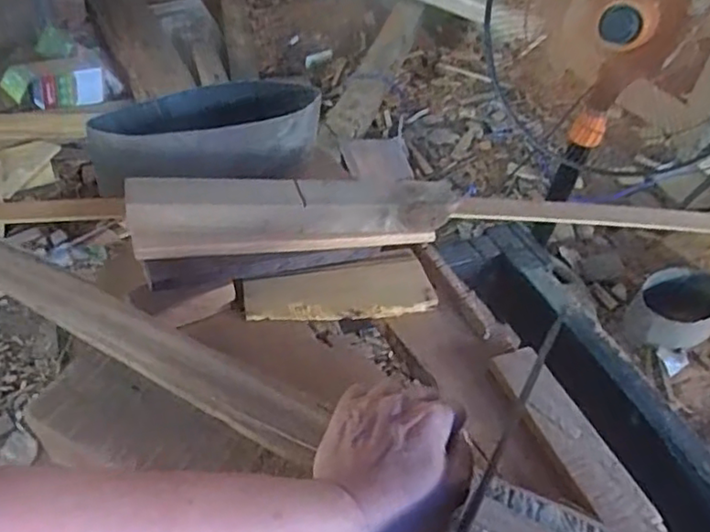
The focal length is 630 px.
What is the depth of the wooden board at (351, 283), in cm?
63.9
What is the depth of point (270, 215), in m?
0.609
